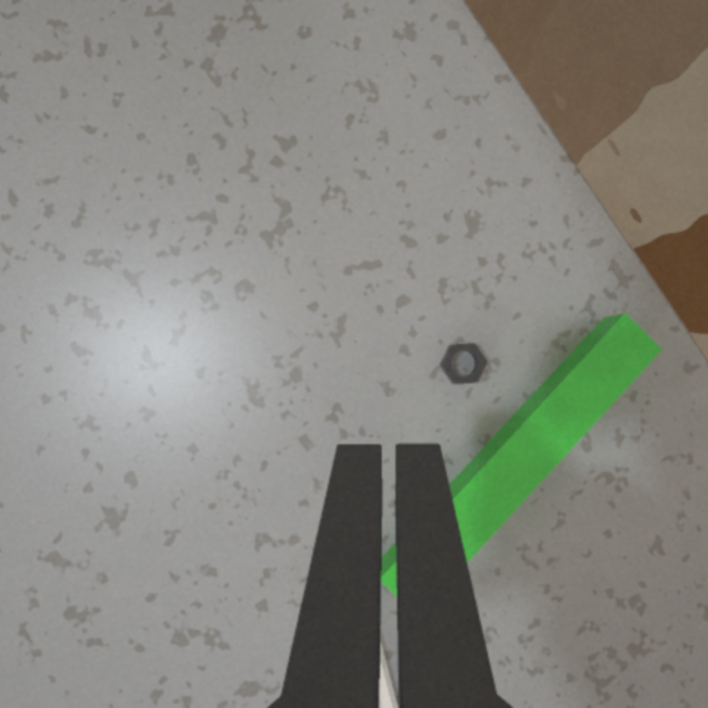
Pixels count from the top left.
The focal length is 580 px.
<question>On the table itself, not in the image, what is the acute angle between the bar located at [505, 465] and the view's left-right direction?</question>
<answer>46°</answer>
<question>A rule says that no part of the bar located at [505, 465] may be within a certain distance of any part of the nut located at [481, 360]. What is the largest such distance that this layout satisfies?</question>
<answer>2.1 centimeters</answer>
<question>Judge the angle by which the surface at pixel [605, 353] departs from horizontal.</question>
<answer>0°</answer>
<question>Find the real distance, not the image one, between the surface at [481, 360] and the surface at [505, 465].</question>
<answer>4.2 centimeters</answer>
